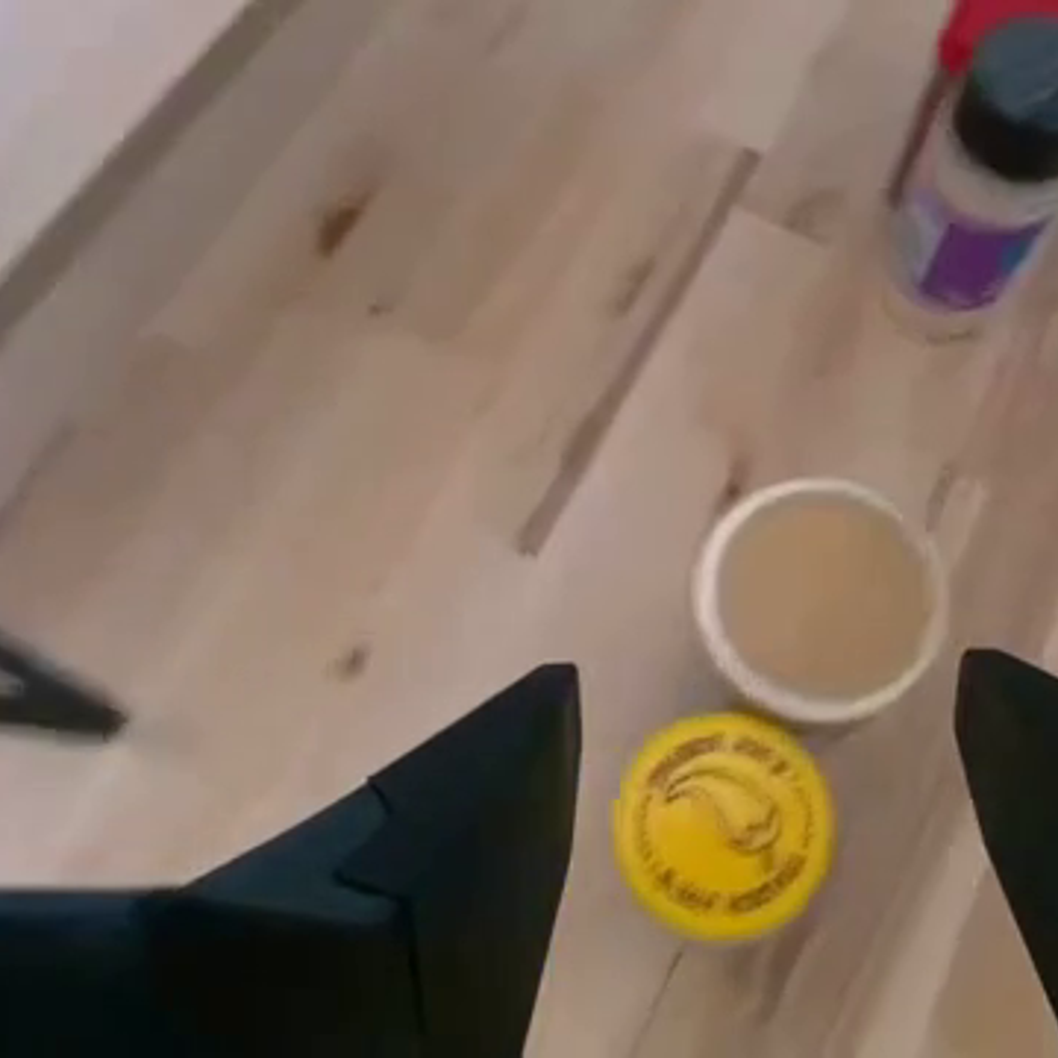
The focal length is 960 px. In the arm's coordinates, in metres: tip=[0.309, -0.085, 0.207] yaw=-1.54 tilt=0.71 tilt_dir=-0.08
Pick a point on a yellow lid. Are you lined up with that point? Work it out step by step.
Yellow lid: pixel (724, 833)
Going straight down, the gripper lands at: (678, 791)
Offset right in the image ~ 0.010 m
Offset up in the image ~ -0.008 m
Image right, in the arm's axes = (cos(yaw), sin(yaw)) = (cos(-1.54), sin(-1.54)) = (0.031, -1.000)
Image up, in the arm's axes = (-sin(yaw), cos(yaw)) = (1.000, 0.031)
Move = offset right * image right + offset up * image up = 0.010 * (0.031, -1.000) + (-0.008) * (1.000, 0.031) = (-0.008, -0.010) m
Goal = tip + move = (0.309, -0.085) + (-0.008, -0.010) = (0.301, -0.095) m
Distance to move = sqrt((-0.008)**2 + (-0.010)**2) = 0.013 m
Lined up (within 0.02 m)? 0.013 < 0.02, so yes
